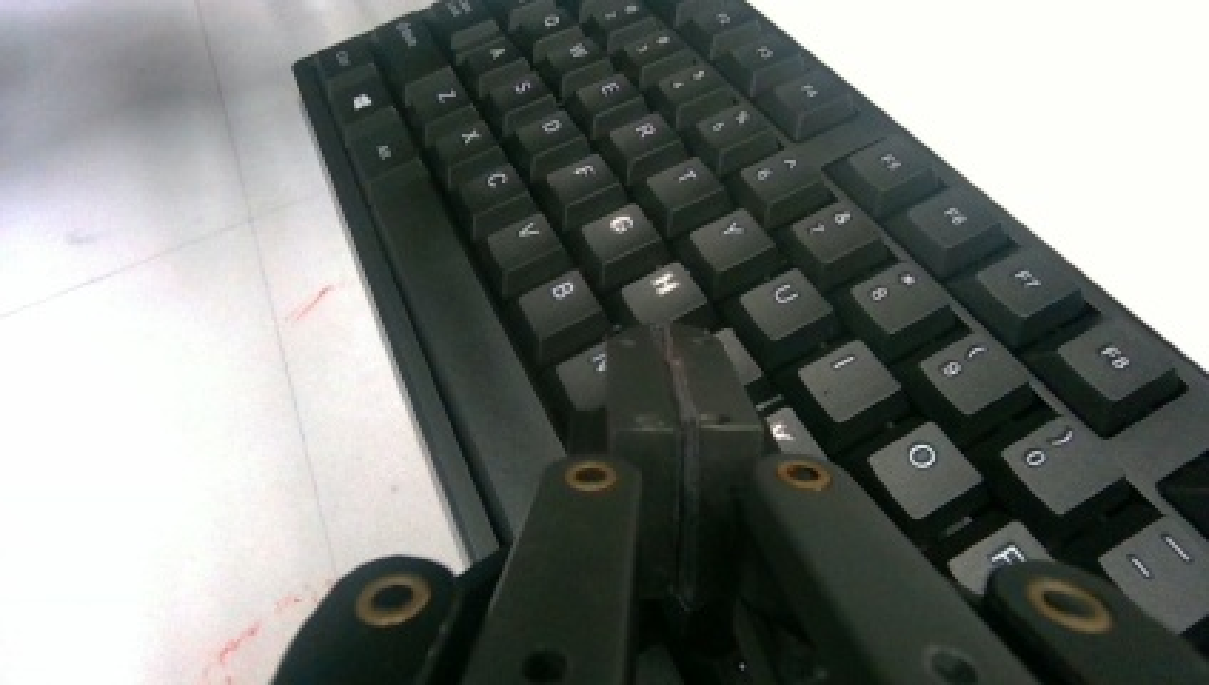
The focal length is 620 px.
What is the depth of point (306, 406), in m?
0.14
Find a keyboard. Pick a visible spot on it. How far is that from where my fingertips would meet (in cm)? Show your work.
Where the fingertips would meet: pixel (652, 377), depth ~ 11.2 cm
Keyboard: pixel (642, 184), depth ~ 14.1 cm
Forward = object depth - fingertip depth = 14.1 - 11.2 = 2.9 cm
Right of the fingertips ~ 0.0 cm
Down from the fingertips ~ -4.2 cm
Distance = sqrt(forward**2 + right**2 + down**2) = sqrt(2.9**2 + 0.0**2 + (-4.2)**2) = 5.1 cm
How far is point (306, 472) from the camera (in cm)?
13.4
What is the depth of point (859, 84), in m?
0.18
